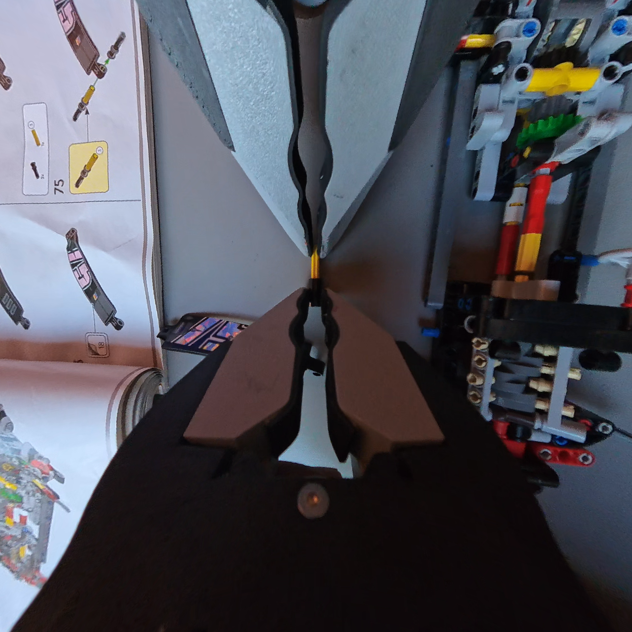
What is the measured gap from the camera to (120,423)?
14.3 cm

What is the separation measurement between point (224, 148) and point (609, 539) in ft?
1.007

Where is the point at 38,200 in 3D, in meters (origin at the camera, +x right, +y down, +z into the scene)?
(-0.174, -0.072, 0.166)

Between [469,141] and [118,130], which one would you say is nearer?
[469,141]

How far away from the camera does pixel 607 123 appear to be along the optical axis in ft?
0.286

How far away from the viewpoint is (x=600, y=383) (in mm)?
140

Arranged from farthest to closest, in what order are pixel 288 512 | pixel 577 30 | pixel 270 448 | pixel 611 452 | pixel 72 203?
1. pixel 72 203
2. pixel 611 452
3. pixel 577 30
4. pixel 270 448
5. pixel 288 512

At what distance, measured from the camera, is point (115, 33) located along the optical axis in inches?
5.98

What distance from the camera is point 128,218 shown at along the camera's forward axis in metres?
0.161

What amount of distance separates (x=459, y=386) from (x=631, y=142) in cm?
14.4

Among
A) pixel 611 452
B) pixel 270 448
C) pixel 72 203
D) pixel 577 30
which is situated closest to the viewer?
pixel 270 448

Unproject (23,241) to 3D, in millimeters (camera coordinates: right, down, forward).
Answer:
(-187, -48, 170)

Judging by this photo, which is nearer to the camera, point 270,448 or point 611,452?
point 270,448

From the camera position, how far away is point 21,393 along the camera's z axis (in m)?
0.143

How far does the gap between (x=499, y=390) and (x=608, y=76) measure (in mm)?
136

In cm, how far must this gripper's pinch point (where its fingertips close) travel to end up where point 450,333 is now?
7.5

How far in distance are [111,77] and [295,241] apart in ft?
0.487

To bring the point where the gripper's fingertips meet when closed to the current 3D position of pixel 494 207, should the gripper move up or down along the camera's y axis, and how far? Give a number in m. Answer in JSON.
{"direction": "up", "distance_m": 0.042}

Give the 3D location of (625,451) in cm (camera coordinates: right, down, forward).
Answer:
(16.4, 7.2, 14.1)

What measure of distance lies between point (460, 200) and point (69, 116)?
23.4 centimetres

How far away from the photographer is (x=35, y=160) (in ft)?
0.541

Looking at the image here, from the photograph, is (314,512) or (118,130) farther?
(118,130)

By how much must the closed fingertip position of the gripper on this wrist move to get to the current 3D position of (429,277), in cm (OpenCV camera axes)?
(6.0, -0.5, -1.3)

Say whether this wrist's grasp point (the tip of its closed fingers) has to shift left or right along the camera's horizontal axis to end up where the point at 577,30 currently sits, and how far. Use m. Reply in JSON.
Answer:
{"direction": "right", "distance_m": 0.109}

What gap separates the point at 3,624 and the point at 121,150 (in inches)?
14.22

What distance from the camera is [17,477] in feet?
0.501

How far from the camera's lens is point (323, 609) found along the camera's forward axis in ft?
0.126
